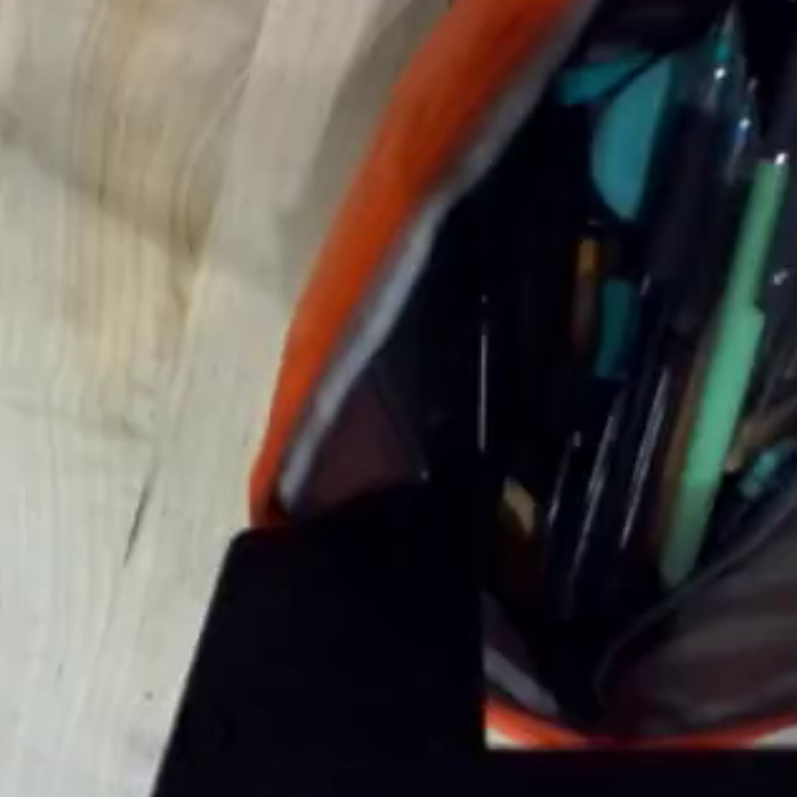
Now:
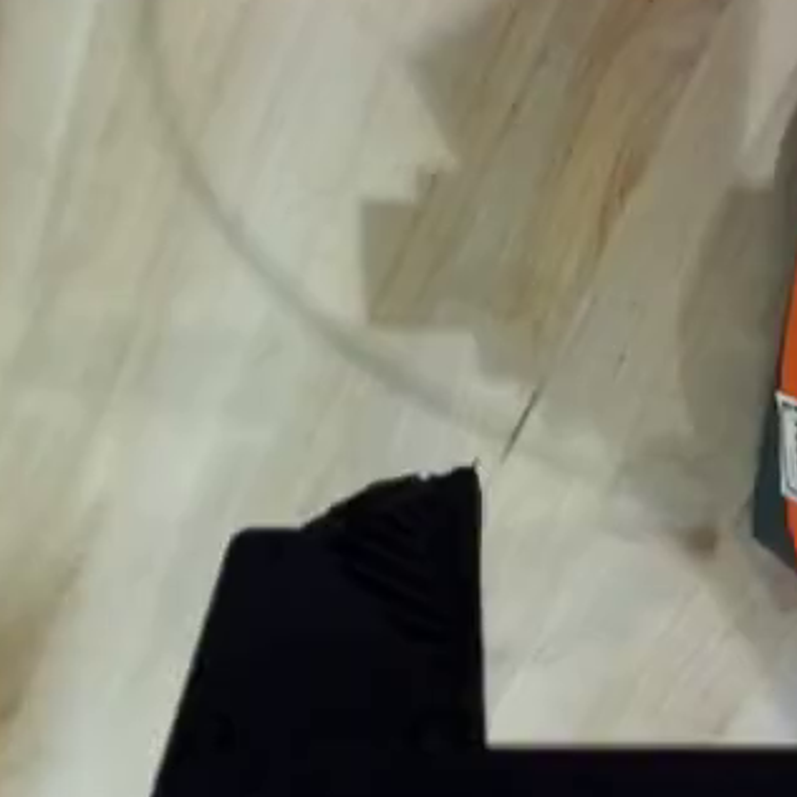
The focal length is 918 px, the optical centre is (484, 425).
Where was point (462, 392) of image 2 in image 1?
[51, 499]
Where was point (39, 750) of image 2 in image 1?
out of view
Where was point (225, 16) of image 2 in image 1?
out of view
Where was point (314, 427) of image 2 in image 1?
out of view
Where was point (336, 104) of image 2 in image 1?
out of view
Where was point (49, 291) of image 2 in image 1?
out of view
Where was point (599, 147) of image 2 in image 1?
[137, 195]
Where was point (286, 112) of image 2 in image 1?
out of view
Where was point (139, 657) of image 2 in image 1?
out of view
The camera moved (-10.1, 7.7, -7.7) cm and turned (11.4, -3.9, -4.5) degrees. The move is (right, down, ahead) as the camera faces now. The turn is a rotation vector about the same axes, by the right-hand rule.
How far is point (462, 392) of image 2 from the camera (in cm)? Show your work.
Same point in image 1: (51, 499)
Lens distortion: small
With the camera's turn undone = (51, 499) rotated by (-11.4, 3.9, 4.5) degrees = (101, 651)
Disparity in x = 101 - 462 = -361 px
Pixels from centre = 101 - 484 = -383 px
Depth = (focal length × move right - pixels from centre × move ahead) / disparity = (918 × (-10.1) - (-383) × (-7.7)) / (-361) = (-9271.8 - 2949.1) / (-361) = -12220.9 / (-361) = 33.9 cm
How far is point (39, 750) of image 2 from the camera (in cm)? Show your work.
Same point in image 1: out of view, so can't triangulate
Depth ≈ 41.3 cm
